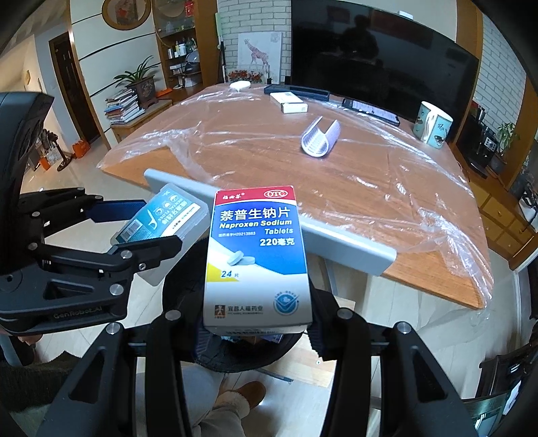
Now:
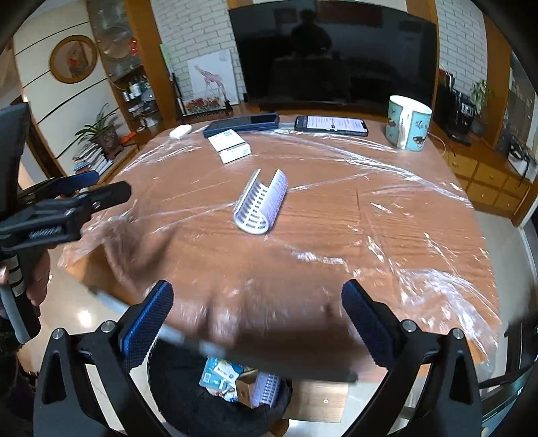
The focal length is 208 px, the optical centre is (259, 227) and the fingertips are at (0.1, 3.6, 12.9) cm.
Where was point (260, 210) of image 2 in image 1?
[319, 142]
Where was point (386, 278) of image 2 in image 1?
[407, 208]
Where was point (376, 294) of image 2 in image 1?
[400, 214]
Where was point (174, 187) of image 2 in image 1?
[238, 119]
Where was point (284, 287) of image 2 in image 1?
[336, 191]
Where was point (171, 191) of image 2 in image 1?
[235, 121]
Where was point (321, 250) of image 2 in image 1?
[361, 177]
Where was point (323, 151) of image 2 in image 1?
[364, 125]
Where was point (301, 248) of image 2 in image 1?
[347, 173]
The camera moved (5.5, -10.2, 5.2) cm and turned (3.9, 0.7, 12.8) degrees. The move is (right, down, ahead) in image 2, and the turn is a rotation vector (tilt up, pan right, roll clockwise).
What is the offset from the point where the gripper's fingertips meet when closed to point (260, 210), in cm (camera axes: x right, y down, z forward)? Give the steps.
In image 1: (319, 142)
Lens distortion: too large to triangulate
Depth by eye ≈ 22.0 cm
Right of the camera = (x − centre x) × depth / focal length = (260 − 259) × 22.0 / 208 = 0.1 cm
Down from the camera = (y − centre y) × depth / focal length = (210 − 227) × 22.0 / 208 = -1.8 cm
From the fingertips = (right, down, depth) − fingertips = (0.1, -1.8, 22.0) − (0.1, 3.6, 12.9) = (0.0, -5.4, 9.1) cm
Between the fingers? no
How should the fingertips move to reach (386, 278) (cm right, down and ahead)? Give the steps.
In image 1: (407, 208)
Lens distortion: too large to triangulate
Depth by eye ≈ 17.2 cm
Right of the camera ≈ 12.5 cm
Down from the camera ≈ 5.0 cm
From the fingertips = (right, down, depth) − fingertips = (12.5, 5.0, 17.2) − (0.1, 3.6, 12.9) = (12.4, 1.4, 4.3) cm
Between the fingers? no
